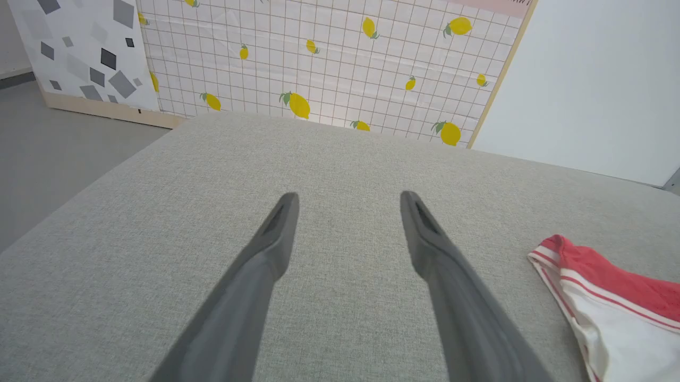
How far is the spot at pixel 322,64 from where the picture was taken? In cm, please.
88.8 centimeters
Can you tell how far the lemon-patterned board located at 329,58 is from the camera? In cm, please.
87.4 centimeters
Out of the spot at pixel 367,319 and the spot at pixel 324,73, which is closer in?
the spot at pixel 367,319
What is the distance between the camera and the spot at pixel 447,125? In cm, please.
97.5 centimeters
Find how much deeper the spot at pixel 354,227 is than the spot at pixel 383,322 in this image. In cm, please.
6.8 centimeters
